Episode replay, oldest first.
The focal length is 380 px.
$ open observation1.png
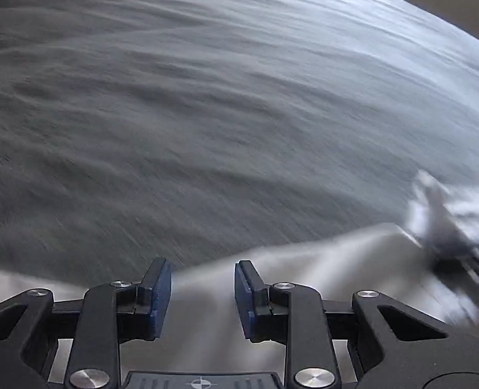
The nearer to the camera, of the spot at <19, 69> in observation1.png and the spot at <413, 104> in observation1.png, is the spot at <19, 69> in observation1.png.
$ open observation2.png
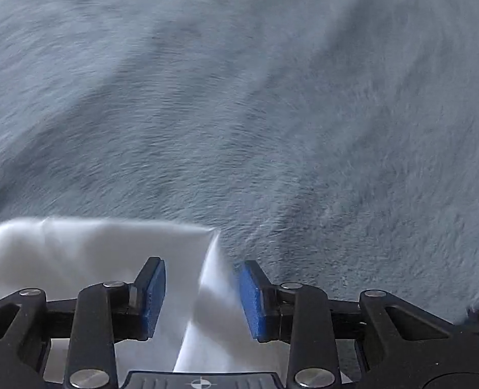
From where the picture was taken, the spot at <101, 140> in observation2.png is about 0.215 m away.
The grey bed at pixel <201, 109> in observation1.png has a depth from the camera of 0.292 m.
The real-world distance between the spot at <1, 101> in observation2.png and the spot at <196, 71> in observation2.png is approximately 0.142 m.
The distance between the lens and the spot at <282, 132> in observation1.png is 0.300 m.
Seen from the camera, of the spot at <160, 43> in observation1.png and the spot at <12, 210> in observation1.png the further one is the spot at <160, 43> in observation1.png.
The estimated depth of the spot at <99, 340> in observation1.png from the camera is 0.072 m.
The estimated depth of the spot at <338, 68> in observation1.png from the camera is 0.413 m.
